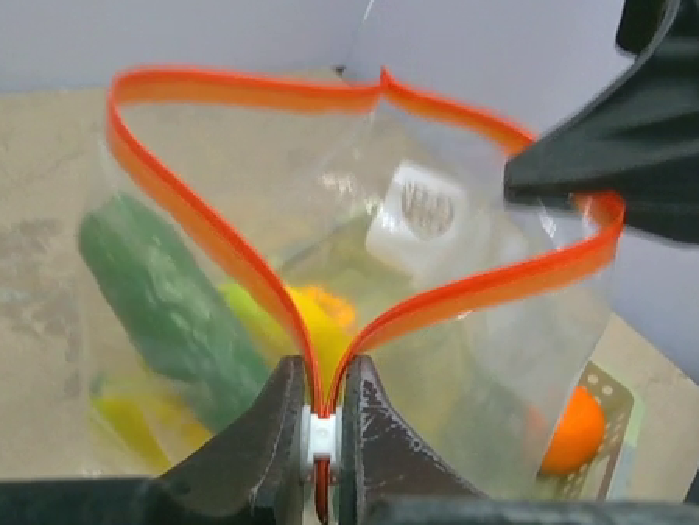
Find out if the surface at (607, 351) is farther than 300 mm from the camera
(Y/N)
Y.
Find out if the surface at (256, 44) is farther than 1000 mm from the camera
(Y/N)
N.
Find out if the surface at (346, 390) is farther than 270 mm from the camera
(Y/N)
N.
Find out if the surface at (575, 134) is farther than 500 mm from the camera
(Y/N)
N.
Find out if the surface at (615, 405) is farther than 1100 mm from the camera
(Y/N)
N.
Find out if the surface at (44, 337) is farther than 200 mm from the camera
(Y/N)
Y.
